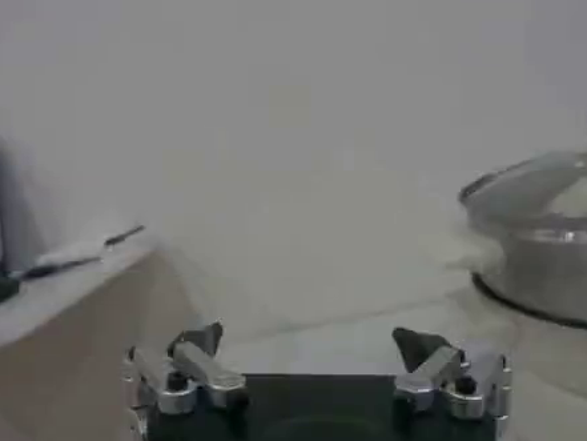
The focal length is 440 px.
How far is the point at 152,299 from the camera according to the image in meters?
0.767

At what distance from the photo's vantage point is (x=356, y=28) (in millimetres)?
642

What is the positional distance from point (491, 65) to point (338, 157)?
247mm

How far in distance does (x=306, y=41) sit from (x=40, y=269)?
542 millimetres

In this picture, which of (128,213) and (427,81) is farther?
(128,213)

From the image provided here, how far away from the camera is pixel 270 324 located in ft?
2.433

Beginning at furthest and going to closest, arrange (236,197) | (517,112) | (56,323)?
(56,323) > (236,197) > (517,112)

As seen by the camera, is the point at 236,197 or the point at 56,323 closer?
the point at 236,197

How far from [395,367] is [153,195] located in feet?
1.547

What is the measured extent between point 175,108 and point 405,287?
46.6 centimetres

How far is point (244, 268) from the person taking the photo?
28.94 inches

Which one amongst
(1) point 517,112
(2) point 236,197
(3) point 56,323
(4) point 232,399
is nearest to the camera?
(4) point 232,399

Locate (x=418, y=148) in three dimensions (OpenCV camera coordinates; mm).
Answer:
(185, -106, 654)

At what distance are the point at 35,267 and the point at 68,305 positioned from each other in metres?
0.258

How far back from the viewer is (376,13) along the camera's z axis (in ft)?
2.078

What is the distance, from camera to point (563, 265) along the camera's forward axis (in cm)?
26.7

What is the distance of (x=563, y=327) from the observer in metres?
0.276

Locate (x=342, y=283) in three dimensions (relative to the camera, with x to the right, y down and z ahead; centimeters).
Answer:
(8.0, 10.1, 70.9)

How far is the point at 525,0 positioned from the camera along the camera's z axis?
1.927 ft

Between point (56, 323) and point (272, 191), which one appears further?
point (56, 323)

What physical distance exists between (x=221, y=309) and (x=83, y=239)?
278 mm

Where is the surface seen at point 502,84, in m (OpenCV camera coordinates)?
(0.292, -0.190, 0.616)

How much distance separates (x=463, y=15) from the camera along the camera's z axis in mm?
610
